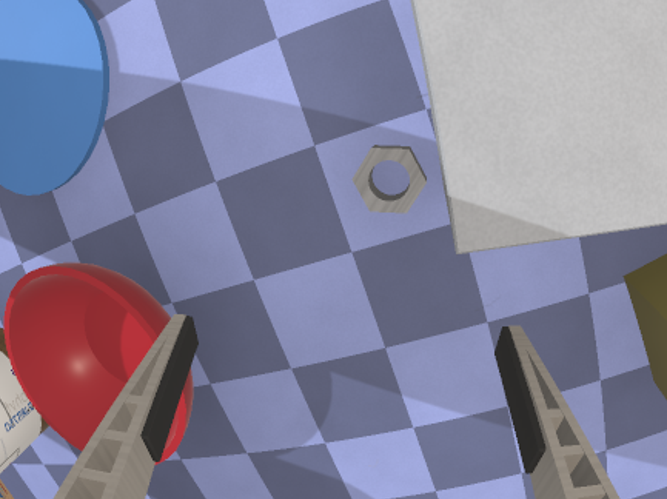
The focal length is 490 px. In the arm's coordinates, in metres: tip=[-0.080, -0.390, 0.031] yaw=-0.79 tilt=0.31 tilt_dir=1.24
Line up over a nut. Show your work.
Nut: pixel (379, 197)
Where the gripper would land: (373, 260)
Error right in the picture ≈ 0.001 m
Error up in the picture ≈ 0.023 m
Picture right, in the arm's axes = (cos(yaw), sin(yaw)) = (cos(-0.79), sin(-0.79)) = (0.704, -0.710)
Picture up, in the arm's axes = (-sin(yaw), cos(yaw)) = (0.710, 0.704)
Move = error right · picture right + error up · picture up = 0.001 · (0.704, -0.710) + 0.023 · (0.710, 0.704) = (0.017, 0.015) m
Goal = tip + move = (-0.080, -0.390) + (0.017, 0.015) = (-0.063, -0.375) m
Length of the move = √(0.017² + 0.015²) = 0.023 m
Lined up before moving (within 0.02 m)? 0.023 ≥ 0.02, so no
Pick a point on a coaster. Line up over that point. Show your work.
Coaster: pixel (36, 88)
Where the gripper would land: (373, 260)
Error right in the picture ≈ -0.135 m
Error up in the picture ≈ 0.061 m
Picture right, in the arm's axes = (cos(yaw), sin(yaw)) = (cos(-0.79), sin(-0.79)) = (0.704, -0.710)
Picture up, in the arm's axes = (-sin(yaw), cos(yaw)) = (0.710, 0.704)
Move = error right · picture right + error up · picture up = -0.135 · (0.704, -0.710) + 0.061 · (0.710, 0.704) = (-0.052, 0.139) m
Goal = tip + move = (-0.080, -0.390) + (-0.052, 0.139) = (-0.132, -0.251) m
Length of the move = √((-0.052)² + 0.139²) = 0.148 m
Lined up before moving (within 0.02 m)? 0.148 ≥ 0.02, so no
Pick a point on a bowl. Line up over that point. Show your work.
Bowl: pixel (83, 345)
Where the gripper would land: (373, 260)
Error right in the picture ≈ -0.123 m
Error up in the picture ≈ -0.049 m
Picture right, in the arm's axes = (cos(yaw), sin(yaw)) = (cos(-0.79), sin(-0.79)) = (0.704, -0.710)
Picture up, in the arm's axes = (-sin(yaw), cos(yaw)) = (0.710, 0.704)
Move = error right · picture right + error up · picture up = -0.123 · (0.704, -0.710) + (-0.049) · (0.710, 0.704) = (-0.121, 0.053) m
Goal = tip + move = (-0.080, -0.390) + (-0.121, 0.053) = (-0.201, -0.337) m
Length of the move = √((-0.121)² + 0.053²) = 0.132 m
Lined up before moving (within 0.02 m)? 0.132 ≥ 0.02, so no
